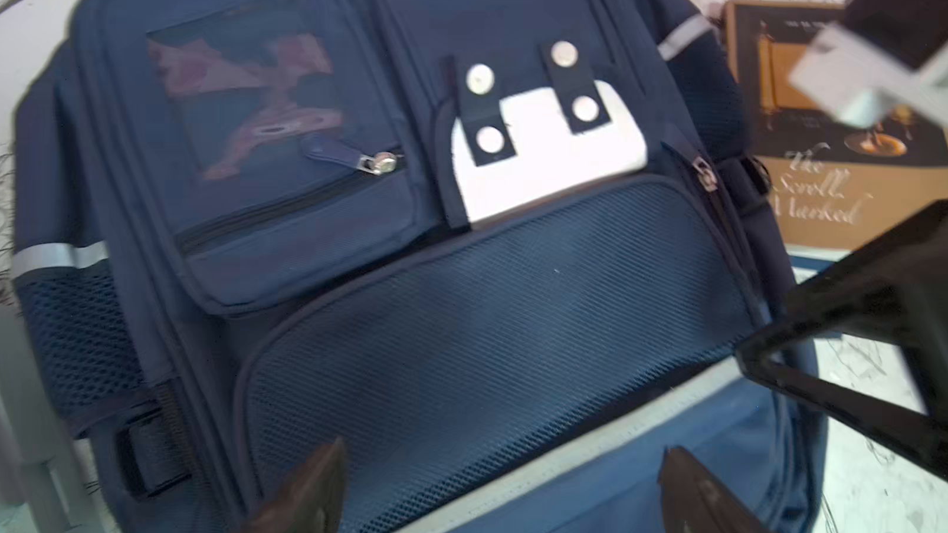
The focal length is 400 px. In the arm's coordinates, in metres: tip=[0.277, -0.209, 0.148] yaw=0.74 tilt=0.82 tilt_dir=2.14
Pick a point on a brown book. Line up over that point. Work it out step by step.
Brown book: at (828, 191)
Going straight down, the gripper lands at: (462, 435)
Error right in the image ≈ 0.253 m
Error up in the image ≈ 0.138 m
Image right, in the arm's axes = (cos(yaw), sin(yaw)) = (cos(0.74), sin(0.74)) = (0.738, 0.674)
Image up, in the arm's axes = (-sin(yaw), cos(yaw)) = (-0.674, 0.738)
Move = error right × image right + error up × image up = 0.253 × (0.738, 0.674) + 0.138 × (-0.674, 0.738) = (0.094, 0.272) m
Target = tip + move = (0.277, -0.209) + (0.094, 0.272) = (0.371, 0.063) m
Length of the move = √(0.094² + 0.272²) = 0.288 m
Lined up before moving (within 0.02 m)? 0.288 ≥ 0.02, so no
